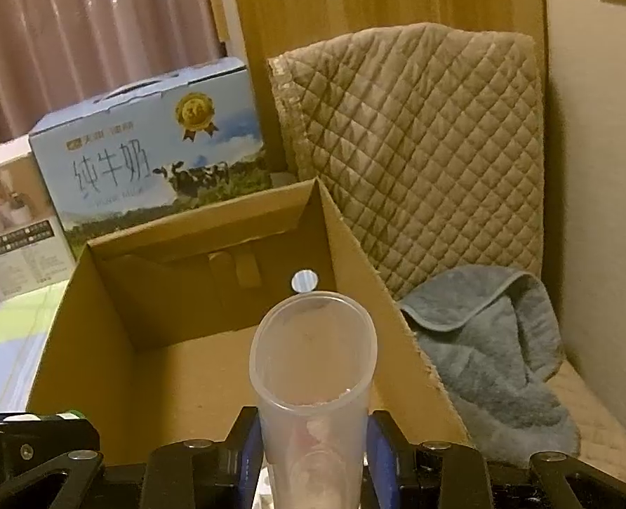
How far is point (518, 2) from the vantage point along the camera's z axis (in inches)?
29.59

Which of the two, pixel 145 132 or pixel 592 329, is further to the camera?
pixel 592 329

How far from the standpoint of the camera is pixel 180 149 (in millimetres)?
611

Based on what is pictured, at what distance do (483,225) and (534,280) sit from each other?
0.125m

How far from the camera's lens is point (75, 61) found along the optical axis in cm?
138.0

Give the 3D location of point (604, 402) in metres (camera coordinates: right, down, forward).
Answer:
(0.553, 0.271, 0.855)

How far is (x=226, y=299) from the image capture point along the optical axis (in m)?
0.479

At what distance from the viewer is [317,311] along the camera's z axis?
0.459 feet

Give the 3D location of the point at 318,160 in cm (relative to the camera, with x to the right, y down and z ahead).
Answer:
(0.7, -13.7, 75.4)

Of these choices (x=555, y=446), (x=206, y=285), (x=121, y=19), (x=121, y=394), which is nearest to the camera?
(x=121, y=394)

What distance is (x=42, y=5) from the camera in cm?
129.6

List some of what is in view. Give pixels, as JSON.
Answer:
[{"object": "clear plastic cup", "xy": [312, 421]}]

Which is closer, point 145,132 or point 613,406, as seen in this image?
point 145,132

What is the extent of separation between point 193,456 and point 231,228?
36.3 cm

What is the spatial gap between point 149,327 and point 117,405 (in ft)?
0.333

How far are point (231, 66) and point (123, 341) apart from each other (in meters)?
0.350

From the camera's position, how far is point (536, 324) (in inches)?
31.11

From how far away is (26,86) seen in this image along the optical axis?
139.8cm
